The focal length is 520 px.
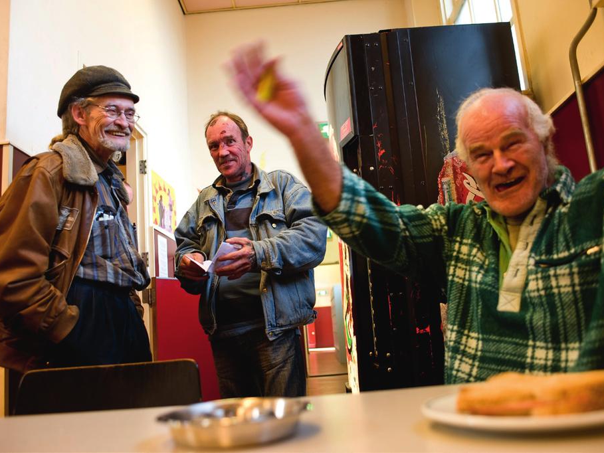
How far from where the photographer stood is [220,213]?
7.03 feet

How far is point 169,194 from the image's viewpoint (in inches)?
189

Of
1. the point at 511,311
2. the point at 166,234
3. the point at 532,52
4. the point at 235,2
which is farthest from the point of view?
the point at 235,2

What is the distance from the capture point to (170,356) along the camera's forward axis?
3350 millimetres

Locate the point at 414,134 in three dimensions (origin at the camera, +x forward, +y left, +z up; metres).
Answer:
(2.30, -0.50, 0.41)

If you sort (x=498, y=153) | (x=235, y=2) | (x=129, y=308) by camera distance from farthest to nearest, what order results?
(x=235, y=2) → (x=129, y=308) → (x=498, y=153)

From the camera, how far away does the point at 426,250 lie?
130 centimetres

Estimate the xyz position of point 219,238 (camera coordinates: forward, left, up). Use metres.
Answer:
(2.13, 0.34, -0.05)

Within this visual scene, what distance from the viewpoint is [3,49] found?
2.22 metres

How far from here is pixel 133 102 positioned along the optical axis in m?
2.05

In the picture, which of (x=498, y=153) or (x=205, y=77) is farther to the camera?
(x=205, y=77)

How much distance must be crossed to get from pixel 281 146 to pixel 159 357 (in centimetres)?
326

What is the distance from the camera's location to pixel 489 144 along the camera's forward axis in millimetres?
1277

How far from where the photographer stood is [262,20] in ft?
20.7

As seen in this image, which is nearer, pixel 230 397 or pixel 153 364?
pixel 153 364

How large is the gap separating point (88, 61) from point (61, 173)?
1.80m

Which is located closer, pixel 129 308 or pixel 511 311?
pixel 511 311

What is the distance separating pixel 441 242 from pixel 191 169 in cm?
500

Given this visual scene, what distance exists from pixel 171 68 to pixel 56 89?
286cm

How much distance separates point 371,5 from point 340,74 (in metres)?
4.31

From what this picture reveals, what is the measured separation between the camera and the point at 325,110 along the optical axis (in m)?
5.95

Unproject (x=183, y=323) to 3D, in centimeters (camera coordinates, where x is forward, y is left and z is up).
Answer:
(353, 81, -66)

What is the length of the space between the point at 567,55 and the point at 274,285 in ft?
5.99
